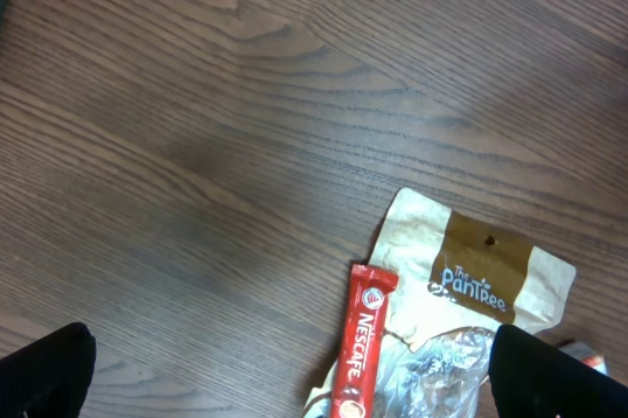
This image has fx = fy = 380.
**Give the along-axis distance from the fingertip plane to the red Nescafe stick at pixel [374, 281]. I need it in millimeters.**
153 millimeters

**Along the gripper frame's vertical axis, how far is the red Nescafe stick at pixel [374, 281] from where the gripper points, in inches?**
3.7 inches down

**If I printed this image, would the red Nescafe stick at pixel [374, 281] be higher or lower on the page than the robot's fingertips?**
higher

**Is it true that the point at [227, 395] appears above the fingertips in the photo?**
no

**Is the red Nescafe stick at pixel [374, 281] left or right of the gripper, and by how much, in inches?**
2.4 inches right

